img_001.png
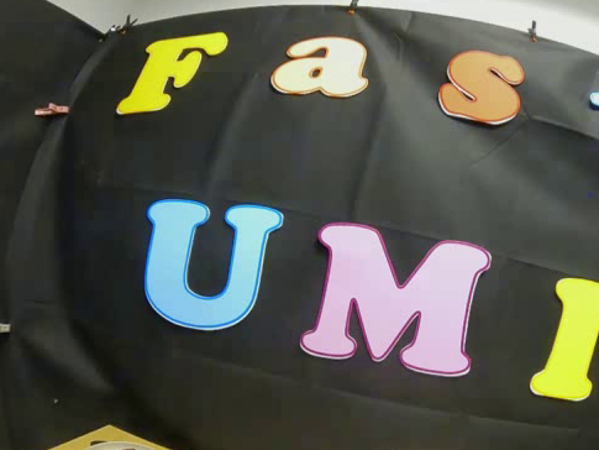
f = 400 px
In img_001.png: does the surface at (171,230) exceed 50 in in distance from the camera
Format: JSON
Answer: {"value": false}
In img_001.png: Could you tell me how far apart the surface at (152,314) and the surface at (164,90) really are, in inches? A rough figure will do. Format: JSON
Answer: {"value_in": 27}
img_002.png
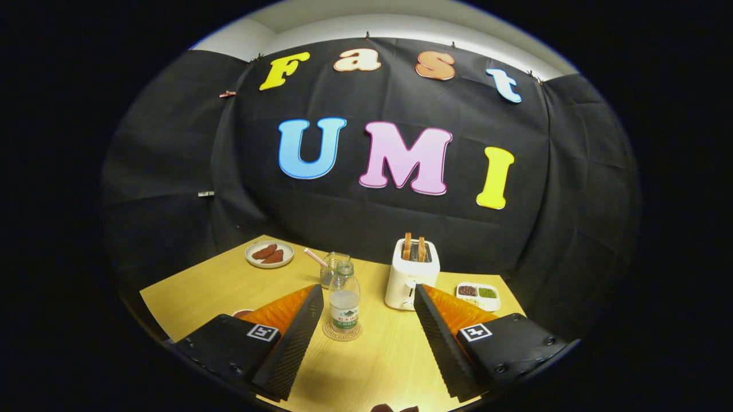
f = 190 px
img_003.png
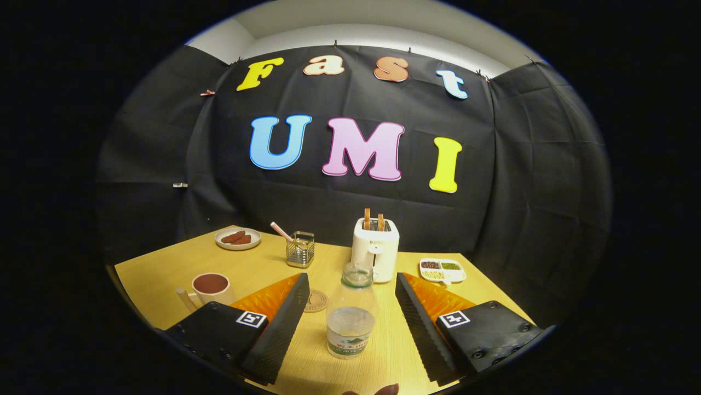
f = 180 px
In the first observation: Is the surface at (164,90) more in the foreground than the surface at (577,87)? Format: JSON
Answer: {"value": false}
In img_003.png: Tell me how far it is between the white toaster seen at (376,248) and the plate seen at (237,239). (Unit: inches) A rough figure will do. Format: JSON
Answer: {"value_in": 21}
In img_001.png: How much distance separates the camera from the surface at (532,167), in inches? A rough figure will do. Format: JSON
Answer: {"value_in": 30}
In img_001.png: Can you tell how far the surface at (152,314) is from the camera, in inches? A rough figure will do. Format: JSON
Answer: {"value_in": 35}
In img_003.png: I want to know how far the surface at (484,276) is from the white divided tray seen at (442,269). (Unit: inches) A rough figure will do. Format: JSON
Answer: {"value_in": 7}
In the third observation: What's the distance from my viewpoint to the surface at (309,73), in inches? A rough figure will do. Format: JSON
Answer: {"value_in": 28}
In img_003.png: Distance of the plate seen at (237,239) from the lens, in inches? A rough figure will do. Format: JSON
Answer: {"value_in": 23}
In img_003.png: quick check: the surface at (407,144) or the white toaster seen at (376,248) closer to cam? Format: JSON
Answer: {"value": "white toaster seen at (376,248)"}
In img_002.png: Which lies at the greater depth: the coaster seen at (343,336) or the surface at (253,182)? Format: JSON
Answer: {"value": "surface at (253,182)"}
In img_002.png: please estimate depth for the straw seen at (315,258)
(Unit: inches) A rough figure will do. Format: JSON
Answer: {"value_in": 20}
